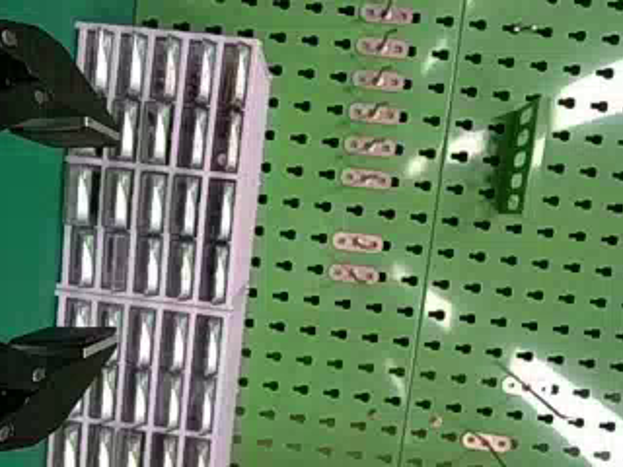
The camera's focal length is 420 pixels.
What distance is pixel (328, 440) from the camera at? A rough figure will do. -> roughly 760 mm
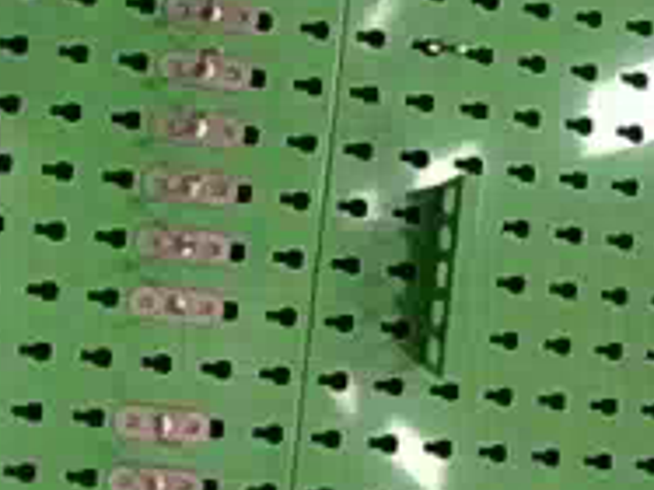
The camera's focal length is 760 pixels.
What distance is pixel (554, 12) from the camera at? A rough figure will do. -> roughly 763 mm
